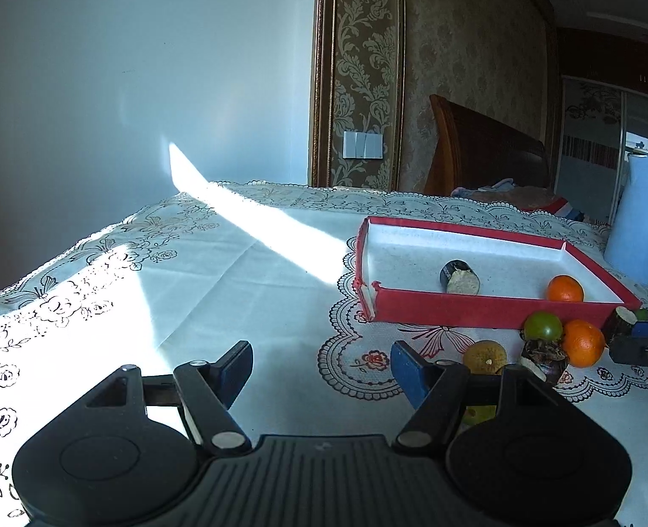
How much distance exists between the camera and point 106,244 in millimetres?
362

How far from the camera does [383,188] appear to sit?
1.143m

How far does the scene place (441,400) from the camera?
75 mm

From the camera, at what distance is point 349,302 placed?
0.891 feet

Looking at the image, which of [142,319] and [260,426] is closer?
[260,426]

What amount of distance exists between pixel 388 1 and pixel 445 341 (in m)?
1.199

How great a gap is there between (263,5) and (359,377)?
99.4cm

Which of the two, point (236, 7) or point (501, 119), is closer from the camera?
point (236, 7)

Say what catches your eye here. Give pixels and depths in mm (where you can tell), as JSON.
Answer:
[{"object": "green tomato", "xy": [543, 326], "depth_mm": 202}, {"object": "dark cut stub", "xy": [459, 277], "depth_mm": 259}, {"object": "pale blue kettle", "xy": [641, 221]}, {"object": "orange", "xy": [565, 288], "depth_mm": 242}, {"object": "red-rimmed tray", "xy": [474, 308], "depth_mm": 227}, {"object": "lace-patterned cloth", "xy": [199, 284]}]

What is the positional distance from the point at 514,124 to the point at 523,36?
2.621 ft

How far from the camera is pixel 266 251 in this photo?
0.366 meters

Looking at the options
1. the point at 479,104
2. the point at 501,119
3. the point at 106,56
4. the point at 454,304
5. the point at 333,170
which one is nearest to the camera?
the point at 454,304

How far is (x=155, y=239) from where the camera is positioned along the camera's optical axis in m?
0.387

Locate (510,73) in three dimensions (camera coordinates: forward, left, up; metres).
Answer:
(1.579, -1.254, 1.289)

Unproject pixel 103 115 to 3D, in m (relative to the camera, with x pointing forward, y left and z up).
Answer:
(0.601, 0.563, 0.384)

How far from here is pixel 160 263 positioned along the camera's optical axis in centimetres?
32.0

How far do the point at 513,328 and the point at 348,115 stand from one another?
2.904ft

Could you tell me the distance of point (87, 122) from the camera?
0.582 metres
